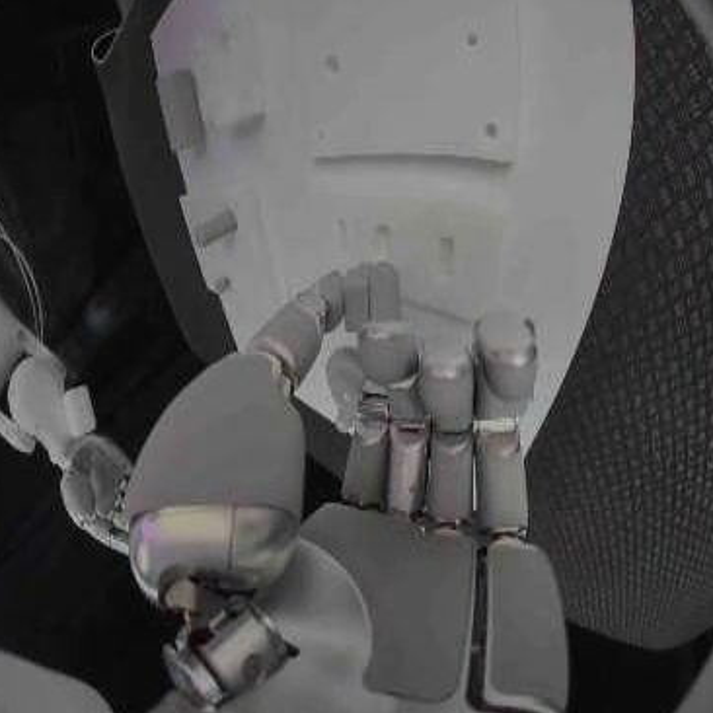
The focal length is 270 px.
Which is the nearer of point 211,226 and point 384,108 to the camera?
point 384,108

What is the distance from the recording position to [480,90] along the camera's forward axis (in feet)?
0.261

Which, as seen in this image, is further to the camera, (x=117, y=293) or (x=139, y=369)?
(x=139, y=369)

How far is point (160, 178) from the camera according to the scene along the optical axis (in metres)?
0.277

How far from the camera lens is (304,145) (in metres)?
0.143

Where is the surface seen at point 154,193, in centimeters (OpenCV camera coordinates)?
(-31.5, -20.9, 31.2)

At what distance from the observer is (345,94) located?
0.108 meters

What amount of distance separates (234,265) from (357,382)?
153 mm

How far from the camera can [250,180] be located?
0.183 metres

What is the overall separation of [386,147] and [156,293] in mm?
1284

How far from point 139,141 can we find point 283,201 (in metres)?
0.335

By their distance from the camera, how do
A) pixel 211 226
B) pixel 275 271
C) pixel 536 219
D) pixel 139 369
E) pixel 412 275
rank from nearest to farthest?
pixel 536 219 → pixel 412 275 → pixel 211 226 → pixel 275 271 → pixel 139 369

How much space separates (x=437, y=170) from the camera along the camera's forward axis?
113 millimetres

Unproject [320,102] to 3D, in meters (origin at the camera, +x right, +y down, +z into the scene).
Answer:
(-0.017, -0.110, 0.117)

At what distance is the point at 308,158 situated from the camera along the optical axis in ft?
0.483

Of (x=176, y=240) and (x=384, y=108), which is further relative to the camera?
(x=176, y=240)

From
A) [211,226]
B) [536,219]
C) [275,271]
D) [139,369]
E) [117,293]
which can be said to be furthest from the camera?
[139,369]

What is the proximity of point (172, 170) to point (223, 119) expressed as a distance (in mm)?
191

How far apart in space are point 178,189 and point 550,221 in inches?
14.83

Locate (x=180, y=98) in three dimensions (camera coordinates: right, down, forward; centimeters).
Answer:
(-14.3, -17.5, 14.8)

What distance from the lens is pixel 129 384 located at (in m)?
1.056

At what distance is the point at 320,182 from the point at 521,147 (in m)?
0.114

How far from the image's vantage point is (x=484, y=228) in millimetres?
110
